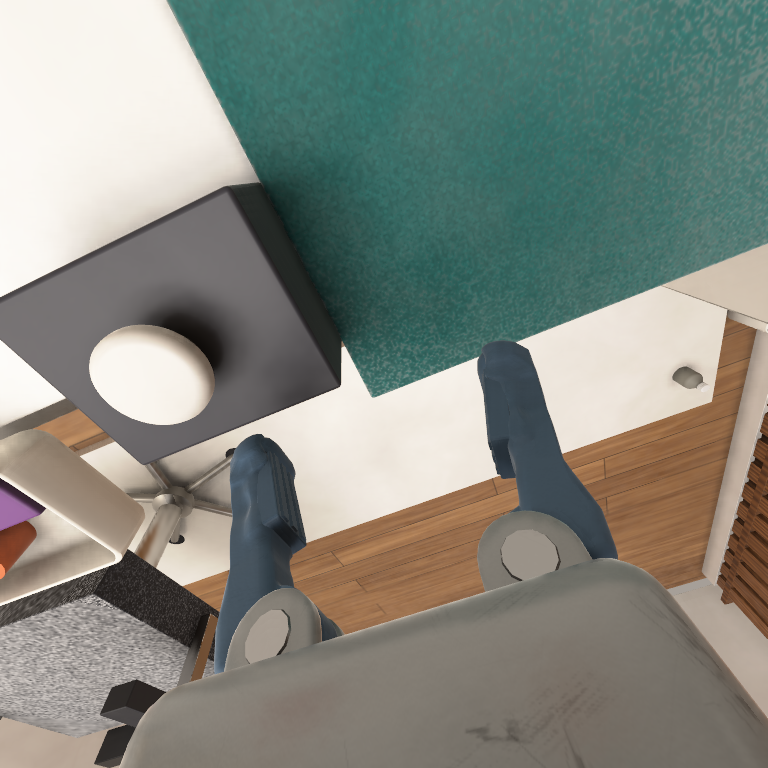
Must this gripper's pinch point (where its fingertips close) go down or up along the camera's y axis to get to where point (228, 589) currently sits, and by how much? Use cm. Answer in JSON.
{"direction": "down", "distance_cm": 3.6}

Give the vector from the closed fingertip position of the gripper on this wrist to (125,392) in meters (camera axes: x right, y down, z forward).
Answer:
(-0.082, -0.007, -0.012)

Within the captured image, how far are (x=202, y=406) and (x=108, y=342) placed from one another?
0.106ft

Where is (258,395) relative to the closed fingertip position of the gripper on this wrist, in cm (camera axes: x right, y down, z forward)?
(-5.0, -0.5, 1.9)

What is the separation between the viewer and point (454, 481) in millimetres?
1273

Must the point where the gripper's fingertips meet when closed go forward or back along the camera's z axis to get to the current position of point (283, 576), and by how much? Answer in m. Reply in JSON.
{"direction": "back", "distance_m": 0.039}

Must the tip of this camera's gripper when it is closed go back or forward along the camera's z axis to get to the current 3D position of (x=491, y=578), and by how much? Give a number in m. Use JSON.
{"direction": "back", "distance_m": 0.065}

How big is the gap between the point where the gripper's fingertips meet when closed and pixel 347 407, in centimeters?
93.6

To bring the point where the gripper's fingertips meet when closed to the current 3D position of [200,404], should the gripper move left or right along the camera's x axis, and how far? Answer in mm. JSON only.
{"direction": "left", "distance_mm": 61}

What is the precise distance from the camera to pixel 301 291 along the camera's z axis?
13.9cm

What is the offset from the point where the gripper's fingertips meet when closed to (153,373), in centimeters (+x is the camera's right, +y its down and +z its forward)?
(-7.1, -1.4, -1.4)

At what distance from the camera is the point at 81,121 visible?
0.425 ft

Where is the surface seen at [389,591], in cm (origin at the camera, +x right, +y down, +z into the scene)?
(2.8, 104.1, 172.2)

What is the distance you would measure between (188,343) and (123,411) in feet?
0.108

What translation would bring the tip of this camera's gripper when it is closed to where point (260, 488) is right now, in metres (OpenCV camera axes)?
(-0.034, 0.020, -0.022)

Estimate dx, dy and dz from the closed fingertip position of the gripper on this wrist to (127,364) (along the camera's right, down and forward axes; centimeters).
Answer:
(-7.7, -1.6, -1.7)

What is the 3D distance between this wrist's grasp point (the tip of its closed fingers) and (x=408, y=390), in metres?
0.921

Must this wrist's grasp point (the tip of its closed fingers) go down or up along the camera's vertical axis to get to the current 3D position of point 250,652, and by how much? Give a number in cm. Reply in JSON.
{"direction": "down", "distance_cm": 3.9}

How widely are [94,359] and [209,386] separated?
0.107 ft

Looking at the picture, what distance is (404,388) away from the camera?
3.395ft
